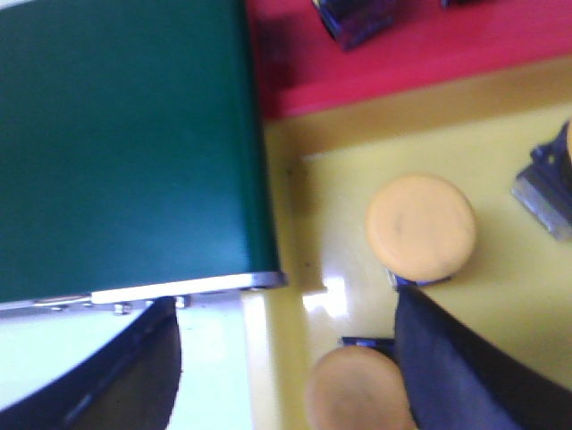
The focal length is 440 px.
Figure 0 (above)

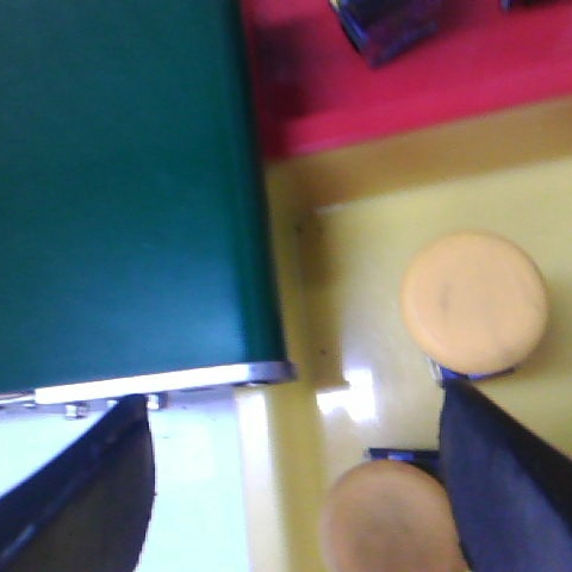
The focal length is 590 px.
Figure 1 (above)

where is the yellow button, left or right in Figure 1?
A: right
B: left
A
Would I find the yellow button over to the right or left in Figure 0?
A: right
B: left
A
